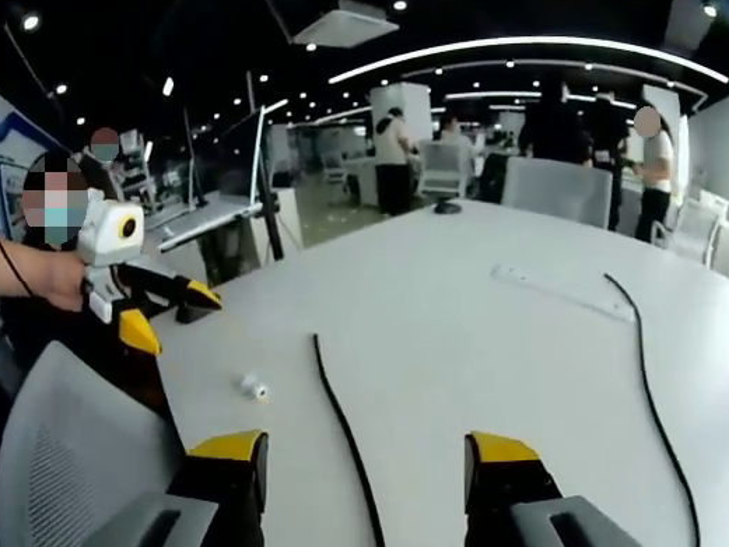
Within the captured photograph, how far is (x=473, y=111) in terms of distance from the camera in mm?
2957

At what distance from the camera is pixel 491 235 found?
2.484ft

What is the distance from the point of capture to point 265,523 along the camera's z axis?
6.70 inches

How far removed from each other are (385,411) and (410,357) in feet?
0.305

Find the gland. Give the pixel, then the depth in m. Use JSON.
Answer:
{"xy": [253, 388], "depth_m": 0.324}

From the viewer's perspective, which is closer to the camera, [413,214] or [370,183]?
[413,214]

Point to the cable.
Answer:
(350, 441)

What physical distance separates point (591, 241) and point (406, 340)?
27.94 inches

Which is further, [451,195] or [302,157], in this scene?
[302,157]

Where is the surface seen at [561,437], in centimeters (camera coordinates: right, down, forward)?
(19.9, 15.8, 21.2)

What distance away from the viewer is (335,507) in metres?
0.189

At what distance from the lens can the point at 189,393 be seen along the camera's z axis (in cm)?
31.9

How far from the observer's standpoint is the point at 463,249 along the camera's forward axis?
681mm

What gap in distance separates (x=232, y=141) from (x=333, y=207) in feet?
12.822

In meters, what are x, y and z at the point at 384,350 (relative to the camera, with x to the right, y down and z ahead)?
(0.026, 0.101, 0.380)

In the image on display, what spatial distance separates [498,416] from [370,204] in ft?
13.937

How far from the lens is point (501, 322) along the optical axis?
15.95 inches

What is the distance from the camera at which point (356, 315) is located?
463mm

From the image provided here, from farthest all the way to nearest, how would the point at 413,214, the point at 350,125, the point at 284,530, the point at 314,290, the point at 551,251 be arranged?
the point at 350,125, the point at 413,214, the point at 551,251, the point at 314,290, the point at 284,530
